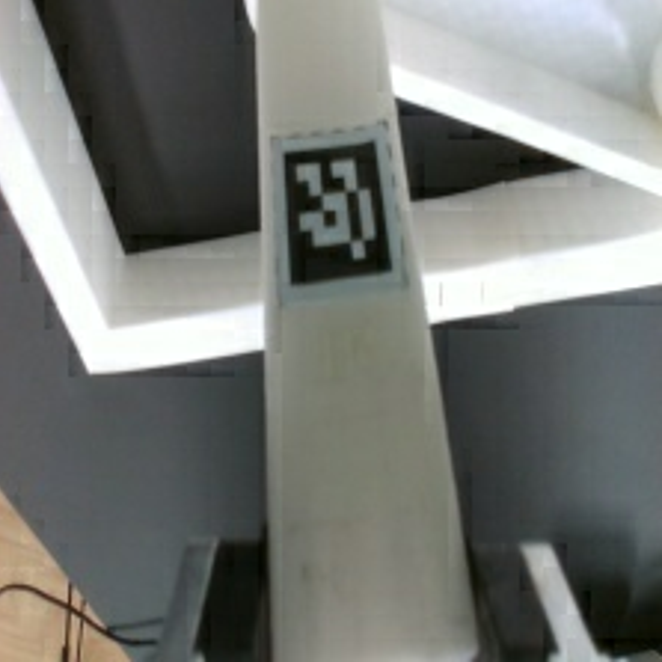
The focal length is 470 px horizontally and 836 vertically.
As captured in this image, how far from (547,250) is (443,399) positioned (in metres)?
0.11

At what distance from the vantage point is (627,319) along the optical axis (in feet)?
0.93

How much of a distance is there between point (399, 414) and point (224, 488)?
0.31 meters

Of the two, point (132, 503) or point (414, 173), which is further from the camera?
point (132, 503)

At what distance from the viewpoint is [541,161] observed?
0.755ft

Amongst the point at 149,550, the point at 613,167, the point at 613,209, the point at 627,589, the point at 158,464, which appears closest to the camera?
the point at 613,167

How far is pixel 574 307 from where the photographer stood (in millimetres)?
278

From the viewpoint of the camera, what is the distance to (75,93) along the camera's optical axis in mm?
215

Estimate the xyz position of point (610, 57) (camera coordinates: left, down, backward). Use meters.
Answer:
(-0.121, -0.067, -0.202)

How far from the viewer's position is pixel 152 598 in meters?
0.45

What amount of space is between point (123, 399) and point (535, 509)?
317 millimetres

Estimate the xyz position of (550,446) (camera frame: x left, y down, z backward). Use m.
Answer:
(-0.160, 0.047, -0.342)

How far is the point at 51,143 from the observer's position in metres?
0.20

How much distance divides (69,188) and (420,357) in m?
0.19

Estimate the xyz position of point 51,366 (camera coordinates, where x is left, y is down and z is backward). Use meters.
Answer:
(0.176, 0.013, -0.299)

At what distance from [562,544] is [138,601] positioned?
39.2cm

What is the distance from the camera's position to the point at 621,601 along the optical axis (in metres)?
0.46

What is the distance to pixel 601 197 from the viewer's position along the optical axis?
0.713ft

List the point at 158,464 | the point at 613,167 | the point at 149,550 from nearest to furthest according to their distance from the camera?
1. the point at 613,167
2. the point at 158,464
3. the point at 149,550

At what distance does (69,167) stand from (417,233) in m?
0.16

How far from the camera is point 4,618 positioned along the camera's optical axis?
87.73 inches

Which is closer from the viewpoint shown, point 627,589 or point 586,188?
point 586,188

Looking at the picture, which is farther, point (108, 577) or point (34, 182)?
point (108, 577)
